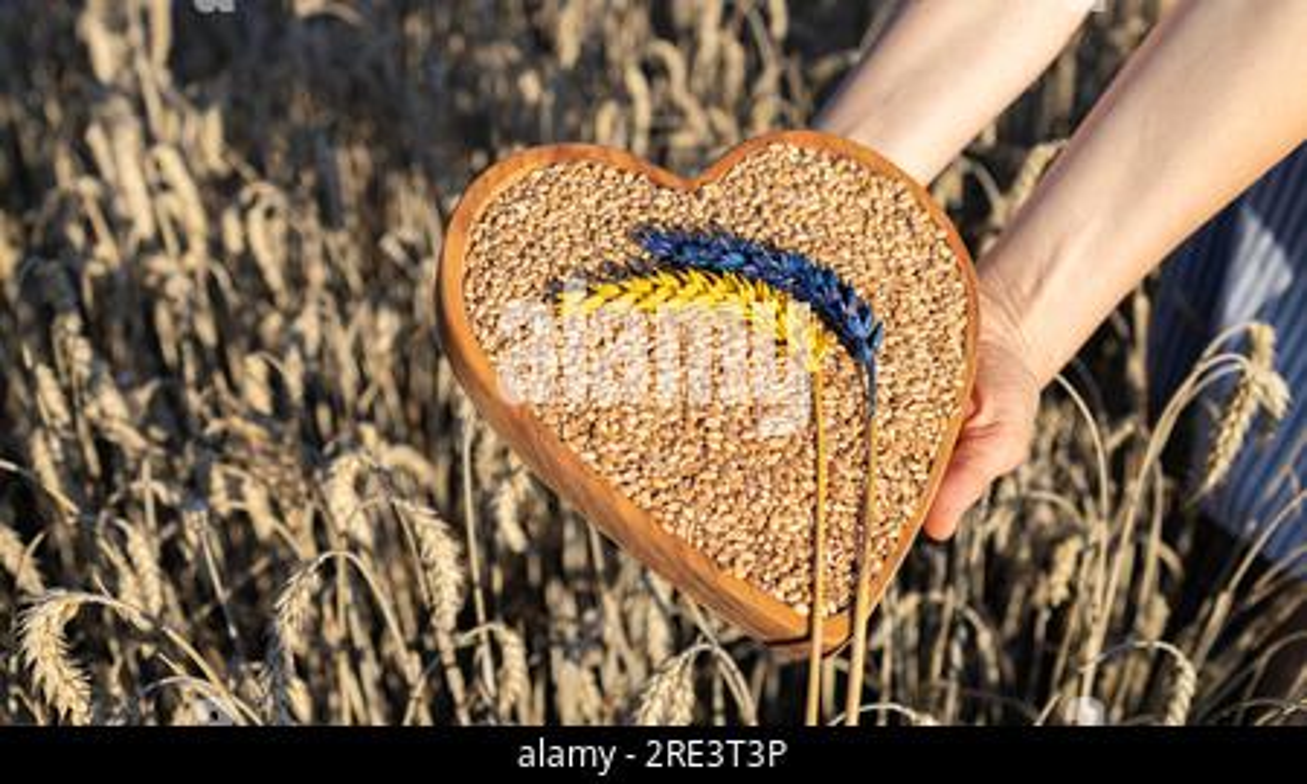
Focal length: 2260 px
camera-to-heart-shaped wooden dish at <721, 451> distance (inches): 31
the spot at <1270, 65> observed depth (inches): 31
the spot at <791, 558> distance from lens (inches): 30
